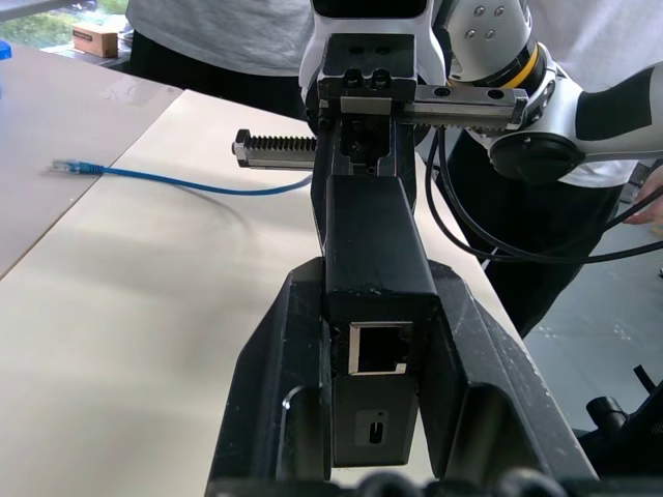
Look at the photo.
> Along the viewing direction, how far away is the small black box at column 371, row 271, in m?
0.070m
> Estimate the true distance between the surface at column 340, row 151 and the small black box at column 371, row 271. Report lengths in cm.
7.8cm
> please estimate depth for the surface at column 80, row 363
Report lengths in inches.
8.8in
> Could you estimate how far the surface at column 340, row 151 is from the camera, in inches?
5.4in
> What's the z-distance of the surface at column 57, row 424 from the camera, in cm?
19.6cm
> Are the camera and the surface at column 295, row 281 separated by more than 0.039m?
Yep
